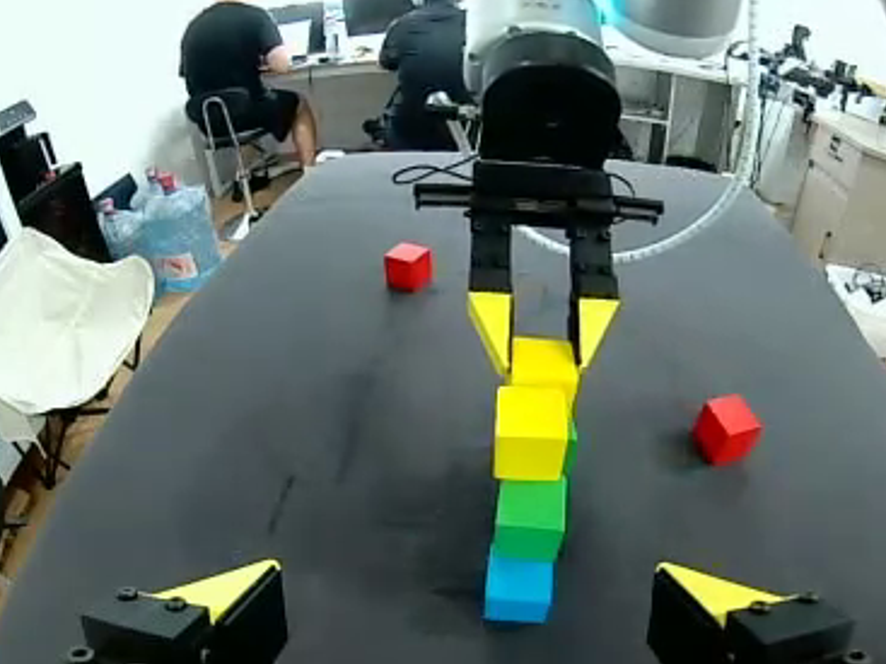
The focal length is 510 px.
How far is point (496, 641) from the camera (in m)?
0.23
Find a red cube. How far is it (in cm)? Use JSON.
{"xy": [727, 428], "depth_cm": 28.5}
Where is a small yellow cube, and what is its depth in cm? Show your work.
Position in the image: (541, 360)
Edges: (512, 362), (579, 374)
Apparent size = √((579 - 512)² + (374 - 362)²) = 68 px
Physical size ≈ 3.2 cm
Depth = focal length · physical size / apparent size = 510 · 3.2 / 68 = 24.0 cm
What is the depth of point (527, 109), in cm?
21.4
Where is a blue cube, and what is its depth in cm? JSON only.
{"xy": [520, 585], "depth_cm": 21.9}
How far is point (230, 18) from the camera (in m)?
1.58
